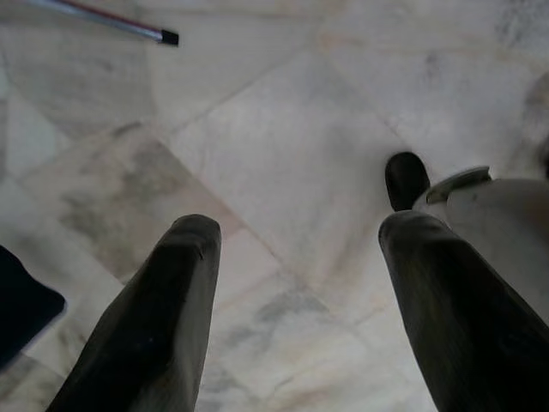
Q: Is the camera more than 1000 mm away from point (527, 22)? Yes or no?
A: No
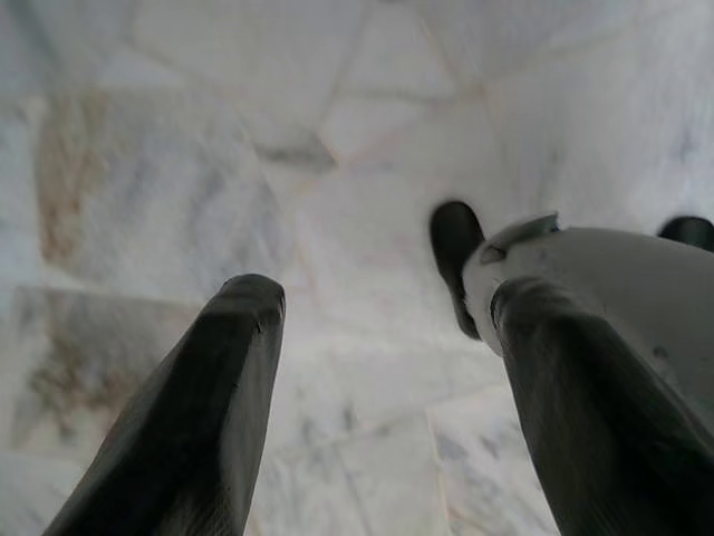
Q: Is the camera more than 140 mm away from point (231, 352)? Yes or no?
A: No
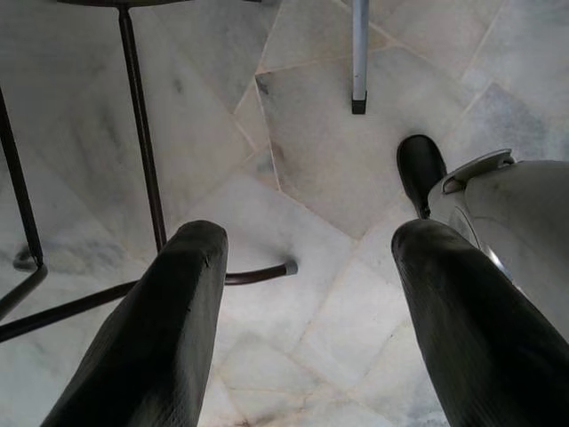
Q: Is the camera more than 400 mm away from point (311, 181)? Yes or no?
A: Yes
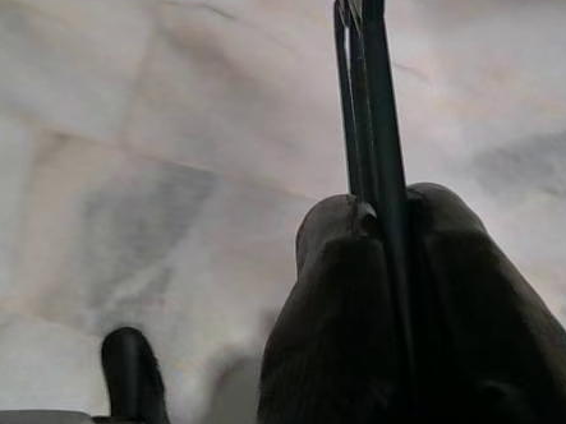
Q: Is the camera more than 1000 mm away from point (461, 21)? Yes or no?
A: No
